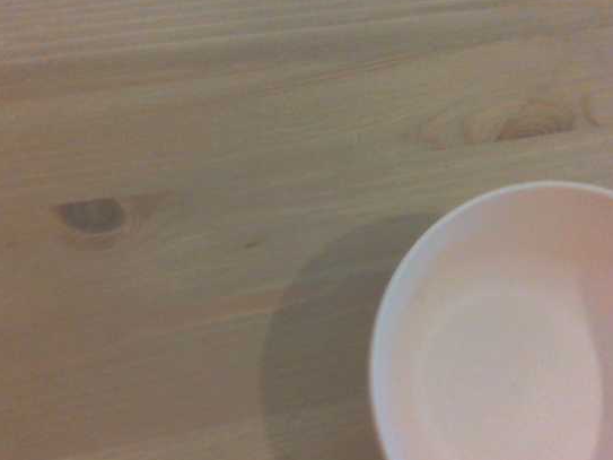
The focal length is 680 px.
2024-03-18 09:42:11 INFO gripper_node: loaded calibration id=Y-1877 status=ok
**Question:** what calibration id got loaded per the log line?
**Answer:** Y-1877

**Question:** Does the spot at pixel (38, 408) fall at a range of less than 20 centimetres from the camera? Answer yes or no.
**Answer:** no

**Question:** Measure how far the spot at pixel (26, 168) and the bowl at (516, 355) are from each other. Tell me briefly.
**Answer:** The straight-line distance between the spot at pixel (26, 168) and the bowl at (516, 355) is 19.9 centimetres.

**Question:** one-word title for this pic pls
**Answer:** Bowl

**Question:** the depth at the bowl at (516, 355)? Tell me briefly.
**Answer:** The bowl at (516, 355) is at a depth of 25.5 centimetres.

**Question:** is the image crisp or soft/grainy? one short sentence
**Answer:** The image is a bit soft and grainy.

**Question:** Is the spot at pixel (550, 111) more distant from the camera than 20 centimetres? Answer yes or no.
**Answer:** yes

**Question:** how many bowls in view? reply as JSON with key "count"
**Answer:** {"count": 1}

